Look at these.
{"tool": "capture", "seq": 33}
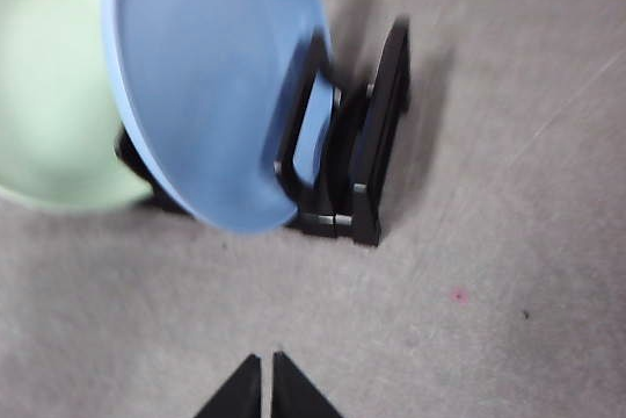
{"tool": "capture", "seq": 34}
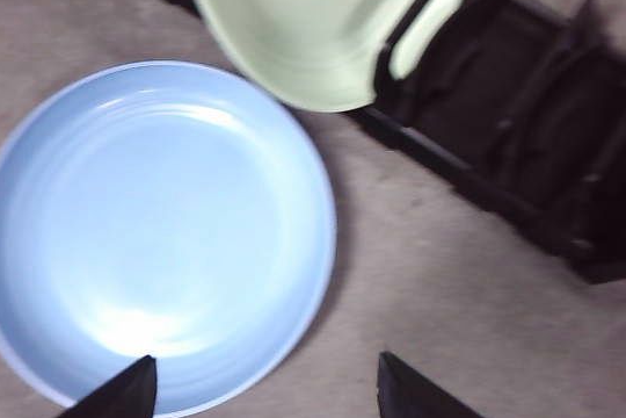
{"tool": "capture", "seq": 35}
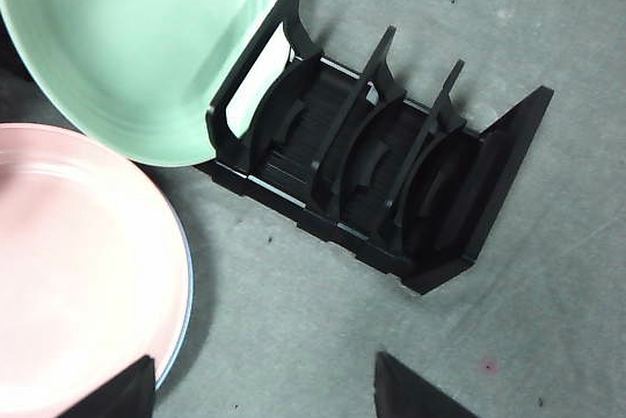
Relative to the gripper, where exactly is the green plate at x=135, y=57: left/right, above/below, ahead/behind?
Left: 76 mm, up: 64 mm, forward: 222 mm.
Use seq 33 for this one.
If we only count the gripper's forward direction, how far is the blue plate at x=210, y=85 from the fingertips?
Approximately 204 mm.
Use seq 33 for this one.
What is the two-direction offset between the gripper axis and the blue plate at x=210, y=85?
Left: 31 mm, up: 50 mm.
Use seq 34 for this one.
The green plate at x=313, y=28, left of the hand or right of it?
Right.
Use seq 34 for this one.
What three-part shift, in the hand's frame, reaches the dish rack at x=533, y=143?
Right: 148 mm, up: 20 mm, forward: 186 mm.
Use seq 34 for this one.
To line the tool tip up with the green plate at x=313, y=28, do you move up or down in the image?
Up.
